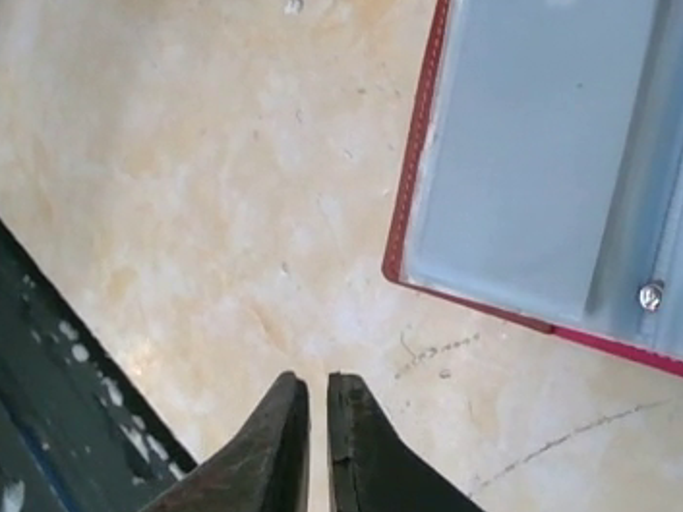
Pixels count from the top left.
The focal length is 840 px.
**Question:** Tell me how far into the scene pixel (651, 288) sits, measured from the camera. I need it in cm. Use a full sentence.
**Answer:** The camera sees pixel (651, 288) at a depth of 18.8 centimeters.

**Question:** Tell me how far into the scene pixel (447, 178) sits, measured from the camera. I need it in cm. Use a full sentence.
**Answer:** The camera sees pixel (447, 178) at a depth of 22.3 centimeters.

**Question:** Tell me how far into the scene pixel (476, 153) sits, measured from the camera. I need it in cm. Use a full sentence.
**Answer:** The camera sees pixel (476, 153) at a depth of 21.7 centimeters.

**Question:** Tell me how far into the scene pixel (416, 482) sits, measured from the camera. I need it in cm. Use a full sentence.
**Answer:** The camera sees pixel (416, 482) at a depth of 9.4 centimeters.

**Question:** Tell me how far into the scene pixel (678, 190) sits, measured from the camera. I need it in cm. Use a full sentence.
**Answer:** The camera sees pixel (678, 190) at a depth of 18.6 centimeters.

